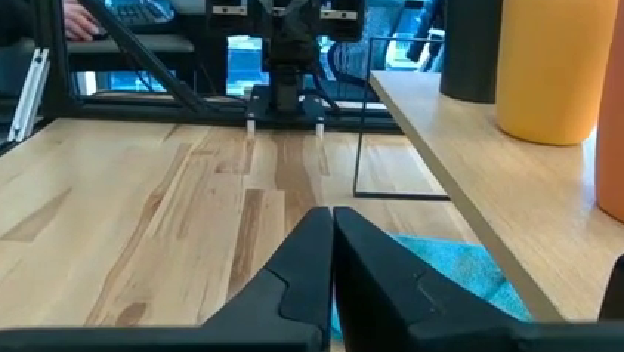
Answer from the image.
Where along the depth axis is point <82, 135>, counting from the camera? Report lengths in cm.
70.3cm

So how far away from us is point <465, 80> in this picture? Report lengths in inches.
16.1in

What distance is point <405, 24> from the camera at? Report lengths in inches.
143.4in

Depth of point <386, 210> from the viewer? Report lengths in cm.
54.6cm

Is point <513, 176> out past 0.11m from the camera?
Yes

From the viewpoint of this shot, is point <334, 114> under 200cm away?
Yes

